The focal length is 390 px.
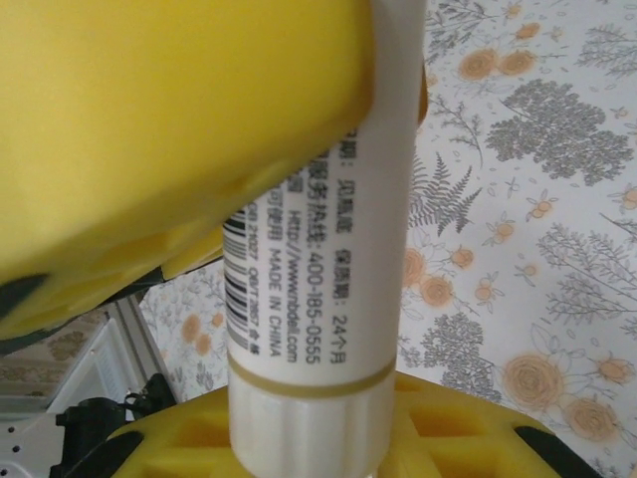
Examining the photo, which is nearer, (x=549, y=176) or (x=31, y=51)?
(x=31, y=51)

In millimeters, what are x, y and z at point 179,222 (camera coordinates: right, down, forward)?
(-13, -2, 37)

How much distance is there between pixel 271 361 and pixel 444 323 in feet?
1.094

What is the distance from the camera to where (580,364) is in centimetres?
28.4

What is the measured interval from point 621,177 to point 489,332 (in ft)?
0.536

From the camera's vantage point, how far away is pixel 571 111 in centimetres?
34.9

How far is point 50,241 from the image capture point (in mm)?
28

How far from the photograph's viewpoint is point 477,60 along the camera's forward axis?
0.427 m

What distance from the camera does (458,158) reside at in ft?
1.311

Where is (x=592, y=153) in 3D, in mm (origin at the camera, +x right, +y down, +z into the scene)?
(231, -72, 327)

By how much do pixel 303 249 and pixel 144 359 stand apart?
0.637m

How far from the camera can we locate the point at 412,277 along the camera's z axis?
1.262 ft

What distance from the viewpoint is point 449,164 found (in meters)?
0.403

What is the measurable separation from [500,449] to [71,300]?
0.064 metres

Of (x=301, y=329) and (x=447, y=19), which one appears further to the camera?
(x=447, y=19)

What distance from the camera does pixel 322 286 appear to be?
0.139 ft

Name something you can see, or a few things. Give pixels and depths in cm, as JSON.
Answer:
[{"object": "glue stick", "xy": [318, 249], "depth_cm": 4.1}]

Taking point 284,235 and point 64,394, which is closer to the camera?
point 284,235
